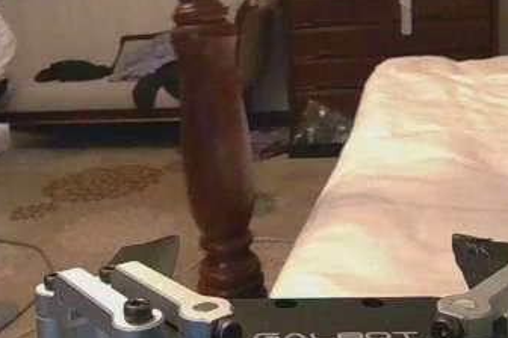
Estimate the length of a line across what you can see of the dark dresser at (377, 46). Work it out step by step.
Physical span ≈ 113.3 cm
Opposite edges: (289, 55), (496, 35)
Span in the image = √((496 - 289)² + (55 - 35)²) = 208 px
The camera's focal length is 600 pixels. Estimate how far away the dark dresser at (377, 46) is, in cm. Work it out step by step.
Depth = focal length · physical span / span in the image = 600 · 113.3 / 208 = 326.8 cm
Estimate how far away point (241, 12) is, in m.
3.12
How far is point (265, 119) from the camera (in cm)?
399.4
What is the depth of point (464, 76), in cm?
155.6
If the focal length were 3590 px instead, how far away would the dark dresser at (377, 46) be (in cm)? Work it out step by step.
Depth = focal length · physical span / span in the image = 3590 · 113.3 / 208 = 1955.5 cm
